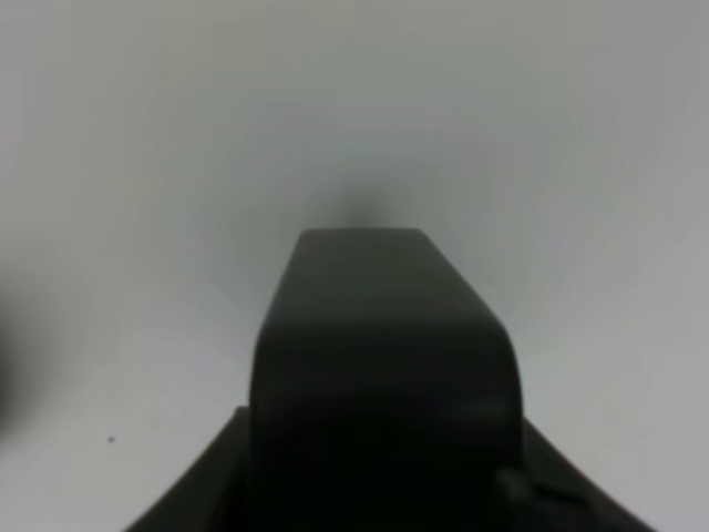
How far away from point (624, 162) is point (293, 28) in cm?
11.3

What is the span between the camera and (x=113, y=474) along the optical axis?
229mm

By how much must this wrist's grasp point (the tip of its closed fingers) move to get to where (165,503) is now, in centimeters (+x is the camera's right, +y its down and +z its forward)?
(-3.0, 0.1, -2.9)

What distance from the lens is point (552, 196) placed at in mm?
218

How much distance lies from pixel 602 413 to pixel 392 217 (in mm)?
102

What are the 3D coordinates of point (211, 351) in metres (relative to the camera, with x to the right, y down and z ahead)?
(-0.047, 0.027, 0.222)

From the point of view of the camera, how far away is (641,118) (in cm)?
21.5

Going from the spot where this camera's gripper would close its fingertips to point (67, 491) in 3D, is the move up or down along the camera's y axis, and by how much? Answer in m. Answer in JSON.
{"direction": "down", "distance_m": 0.044}

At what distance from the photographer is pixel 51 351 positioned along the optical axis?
21.9cm

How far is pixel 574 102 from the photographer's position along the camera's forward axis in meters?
0.212

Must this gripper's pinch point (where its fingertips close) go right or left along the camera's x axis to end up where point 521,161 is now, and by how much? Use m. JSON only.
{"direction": "right", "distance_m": 0.049}

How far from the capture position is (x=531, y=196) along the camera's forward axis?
218mm

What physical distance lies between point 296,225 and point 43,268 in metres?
0.081

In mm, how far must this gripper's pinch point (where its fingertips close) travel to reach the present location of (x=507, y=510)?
33

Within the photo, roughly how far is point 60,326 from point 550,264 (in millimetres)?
161

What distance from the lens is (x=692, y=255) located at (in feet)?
0.739

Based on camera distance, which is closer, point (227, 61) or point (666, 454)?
point (227, 61)

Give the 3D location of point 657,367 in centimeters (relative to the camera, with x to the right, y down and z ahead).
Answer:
(10.5, 3.3, 23.3)

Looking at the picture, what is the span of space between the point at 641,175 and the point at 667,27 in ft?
0.150

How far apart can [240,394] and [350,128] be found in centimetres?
9.5

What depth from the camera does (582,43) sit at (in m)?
0.208

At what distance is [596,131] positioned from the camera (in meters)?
0.215

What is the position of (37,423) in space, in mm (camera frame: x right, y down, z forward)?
(-105, 51, 224)
